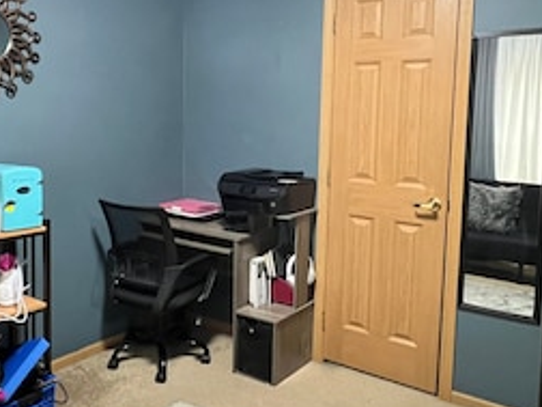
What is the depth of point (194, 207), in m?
3.260
